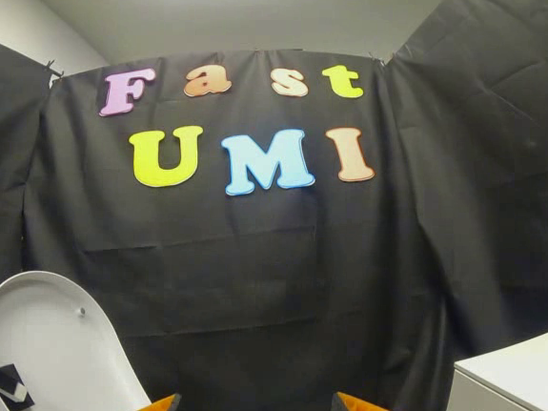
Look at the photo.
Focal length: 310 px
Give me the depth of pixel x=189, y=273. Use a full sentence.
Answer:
From the look of it, pixel x=189, y=273 is 1122 millimetres from the camera.
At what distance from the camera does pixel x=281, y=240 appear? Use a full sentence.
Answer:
The range from the camera to pixel x=281, y=240 is 1208 millimetres.
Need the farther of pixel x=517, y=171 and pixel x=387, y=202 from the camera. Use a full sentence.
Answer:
Comparing pixel x=387, y=202 and pixel x=517, y=171, the more distant object is pixel x=387, y=202.
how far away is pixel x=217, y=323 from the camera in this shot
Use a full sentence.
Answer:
The camera's distance to pixel x=217, y=323 comes out to 1053 millimetres.
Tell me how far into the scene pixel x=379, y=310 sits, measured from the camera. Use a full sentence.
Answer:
The z-distance from the camera to pixel x=379, y=310 is 1146 millimetres.
